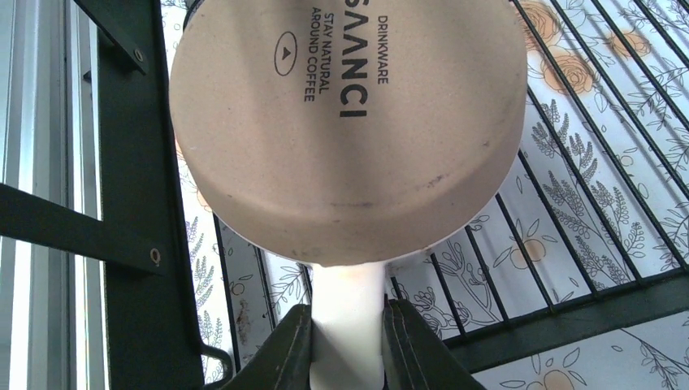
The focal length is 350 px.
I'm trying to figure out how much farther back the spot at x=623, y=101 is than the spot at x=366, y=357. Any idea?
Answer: ~9.6 cm
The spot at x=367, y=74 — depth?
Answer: ~8.2 cm
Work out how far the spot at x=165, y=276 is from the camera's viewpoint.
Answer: ~13.3 cm
